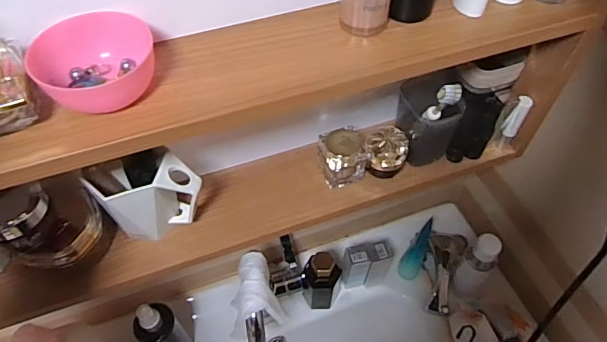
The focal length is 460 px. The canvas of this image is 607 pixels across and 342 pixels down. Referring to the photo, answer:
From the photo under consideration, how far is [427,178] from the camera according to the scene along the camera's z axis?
565 millimetres

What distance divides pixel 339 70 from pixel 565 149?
42.8 cm

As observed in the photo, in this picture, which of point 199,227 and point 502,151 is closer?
point 199,227

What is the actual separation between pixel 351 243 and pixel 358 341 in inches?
7.02

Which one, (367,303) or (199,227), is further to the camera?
(367,303)

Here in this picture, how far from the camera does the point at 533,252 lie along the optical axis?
736 mm

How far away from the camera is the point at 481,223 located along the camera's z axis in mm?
865

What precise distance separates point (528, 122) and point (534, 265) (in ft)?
0.996

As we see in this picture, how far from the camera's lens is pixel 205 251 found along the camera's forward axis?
49.2cm

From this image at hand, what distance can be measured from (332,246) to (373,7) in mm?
563

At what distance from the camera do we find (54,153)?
12.72 inches

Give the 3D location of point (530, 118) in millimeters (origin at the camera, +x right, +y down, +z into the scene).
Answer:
(267, -62, 541)

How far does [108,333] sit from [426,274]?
0.540 metres

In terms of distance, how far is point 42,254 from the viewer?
0.444 m

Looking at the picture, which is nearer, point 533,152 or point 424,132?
point 424,132

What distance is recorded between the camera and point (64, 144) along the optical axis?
0.330 meters

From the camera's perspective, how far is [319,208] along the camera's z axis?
530 mm

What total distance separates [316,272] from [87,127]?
0.444 metres

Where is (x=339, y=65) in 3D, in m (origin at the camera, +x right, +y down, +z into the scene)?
(0.030, -0.087, 0.380)

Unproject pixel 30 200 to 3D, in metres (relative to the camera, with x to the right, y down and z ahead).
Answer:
(-0.243, 0.026, 0.409)

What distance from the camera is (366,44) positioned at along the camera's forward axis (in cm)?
39.4

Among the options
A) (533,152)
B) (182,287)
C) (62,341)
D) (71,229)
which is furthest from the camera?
(182,287)

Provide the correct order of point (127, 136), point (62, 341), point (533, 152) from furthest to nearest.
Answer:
point (533, 152)
point (62, 341)
point (127, 136)
